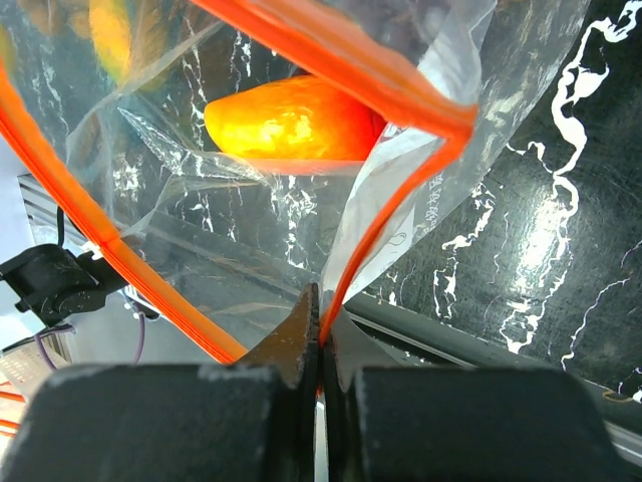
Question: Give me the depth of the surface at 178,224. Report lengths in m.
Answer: About 0.482 m

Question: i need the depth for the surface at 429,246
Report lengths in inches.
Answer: About 12.6 in

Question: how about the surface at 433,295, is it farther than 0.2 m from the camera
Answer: Yes

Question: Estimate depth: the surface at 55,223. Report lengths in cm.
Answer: About 65.7 cm

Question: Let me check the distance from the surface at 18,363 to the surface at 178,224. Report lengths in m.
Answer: About 0.543 m

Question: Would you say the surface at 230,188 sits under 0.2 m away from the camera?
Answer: No

